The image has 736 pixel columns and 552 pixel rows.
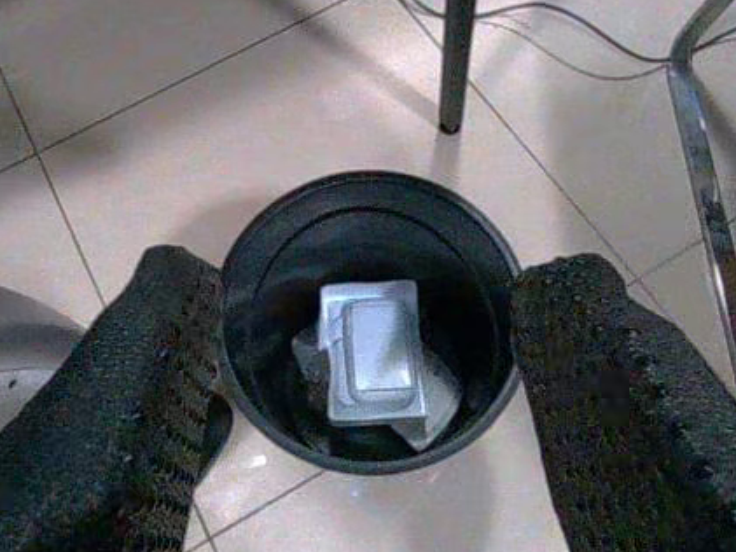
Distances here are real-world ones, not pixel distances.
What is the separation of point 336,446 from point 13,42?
72.7 centimetres

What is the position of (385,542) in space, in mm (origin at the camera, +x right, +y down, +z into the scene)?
(16, 258, 715)

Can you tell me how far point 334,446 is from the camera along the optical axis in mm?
733

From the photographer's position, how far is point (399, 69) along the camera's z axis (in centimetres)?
90.7

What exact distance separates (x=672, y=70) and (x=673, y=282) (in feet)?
0.923

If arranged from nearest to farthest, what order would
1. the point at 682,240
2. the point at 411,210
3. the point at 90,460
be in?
1. the point at 90,460
2. the point at 411,210
3. the point at 682,240

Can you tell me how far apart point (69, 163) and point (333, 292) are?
41.1 cm

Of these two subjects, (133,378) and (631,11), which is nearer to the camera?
(133,378)

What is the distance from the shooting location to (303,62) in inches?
36.20

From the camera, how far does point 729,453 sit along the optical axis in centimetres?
6.4

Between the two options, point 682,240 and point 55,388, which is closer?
point 55,388

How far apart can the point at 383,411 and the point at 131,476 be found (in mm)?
662

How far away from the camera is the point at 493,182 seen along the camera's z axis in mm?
853

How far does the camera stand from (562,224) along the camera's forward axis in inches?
32.71

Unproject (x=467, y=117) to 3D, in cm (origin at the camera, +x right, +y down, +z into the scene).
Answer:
(12.4, -19.8, 88.3)

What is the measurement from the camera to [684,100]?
87.3 centimetres

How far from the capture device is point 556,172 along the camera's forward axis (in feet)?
2.800

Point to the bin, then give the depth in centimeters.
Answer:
(368, 182), 59.9 centimeters
